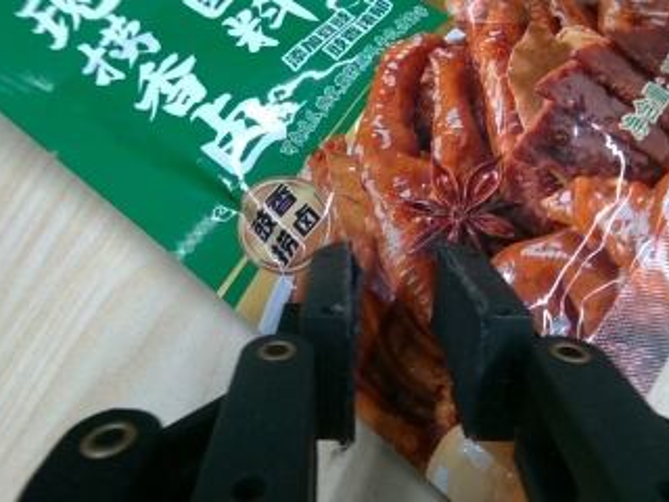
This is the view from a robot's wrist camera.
Query: What is the distance between the camera and the pouch located at (540,126)?
Result: 12 centimetres
Query: What is the Euclidean distance between the pouch located at (540,126) and the surface at (389,183)?
Result: 4 centimetres
Query: With the surface at (667,262) as zero, what's the depth of the surface at (358,111)?
Result: 2 centimetres
Query: How far off is the surface at (492,122) from whoever took this picture?
Result: 12 centimetres
